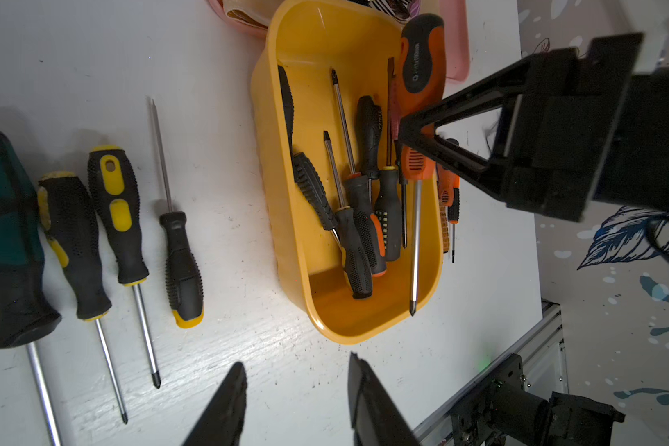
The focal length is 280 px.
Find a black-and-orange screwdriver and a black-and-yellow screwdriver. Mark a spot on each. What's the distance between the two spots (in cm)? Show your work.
Black-and-orange screwdriver: pixel (421, 59), depth ≈ 16.5 cm
Black-and-yellow screwdriver: pixel (109, 170), depth ≈ 16.4 cm
Offset in the image plane ≈ 19.6 cm
Depth offset = 16.5 − 16.4 = 0.1 cm
Straight-line distance = √(offset in the image plane² + depth offset²) = √(19.6² + 0.1²) = 19.6 cm
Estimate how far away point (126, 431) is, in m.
0.186
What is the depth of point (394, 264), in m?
0.286
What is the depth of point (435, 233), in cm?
26.5
